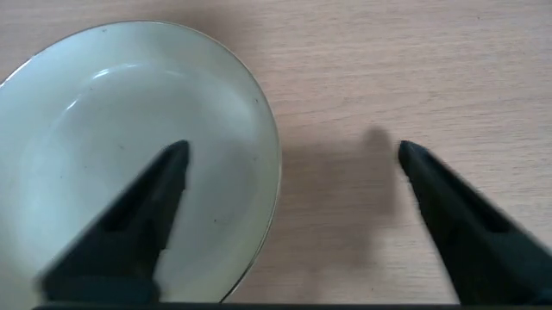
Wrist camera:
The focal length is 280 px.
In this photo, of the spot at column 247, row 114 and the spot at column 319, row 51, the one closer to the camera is the spot at column 247, row 114.
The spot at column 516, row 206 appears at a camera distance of 5.7 inches.
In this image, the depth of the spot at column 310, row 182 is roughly 6.1 inches.
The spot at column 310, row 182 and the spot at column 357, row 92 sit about 2.5 inches from each other.
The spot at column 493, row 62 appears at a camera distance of 6.7 inches.
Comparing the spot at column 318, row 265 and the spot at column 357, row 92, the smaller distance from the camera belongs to the spot at column 318, row 265.
